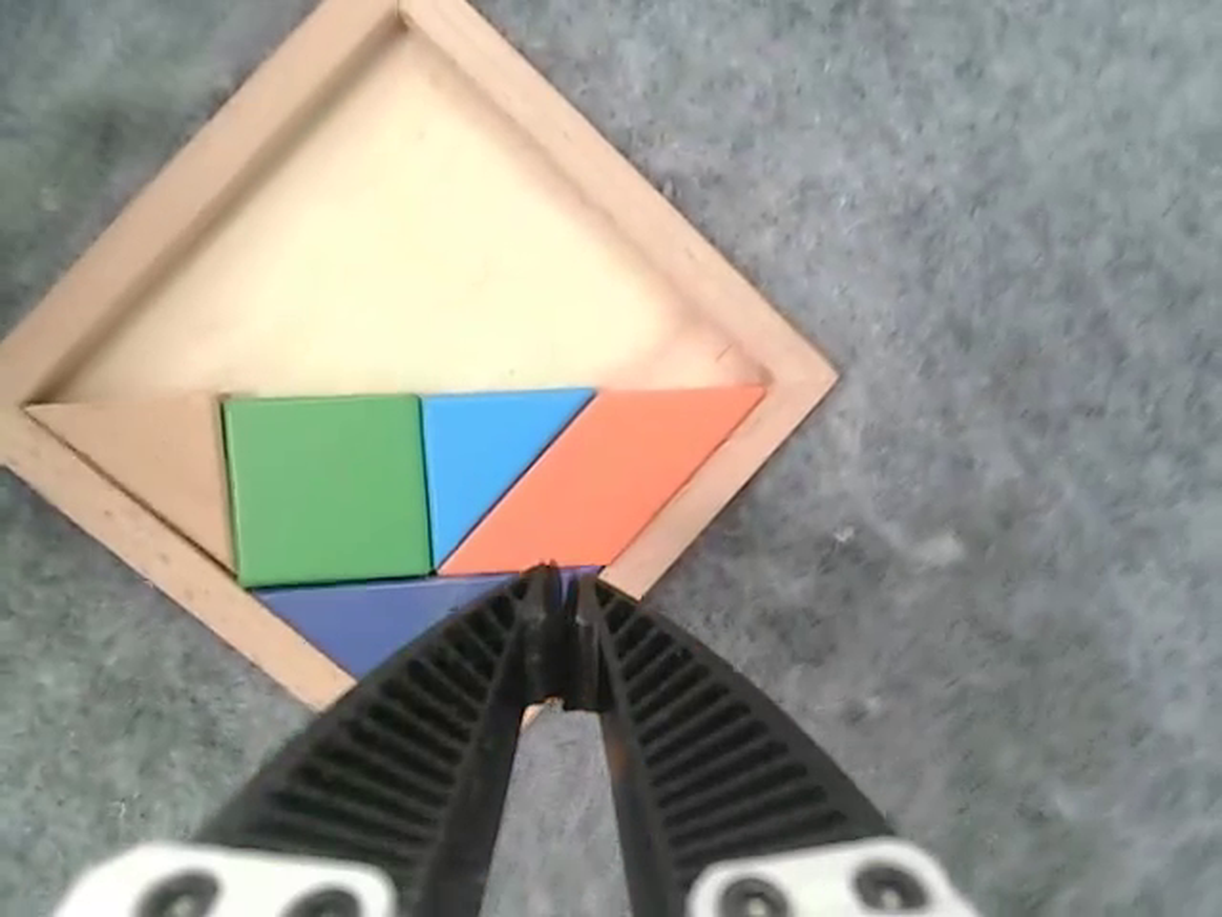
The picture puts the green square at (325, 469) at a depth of 17.0cm.
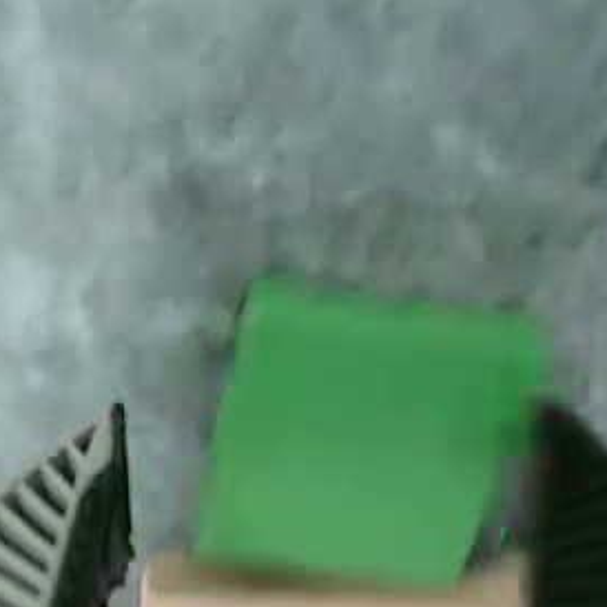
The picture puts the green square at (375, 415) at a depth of 12.2cm.
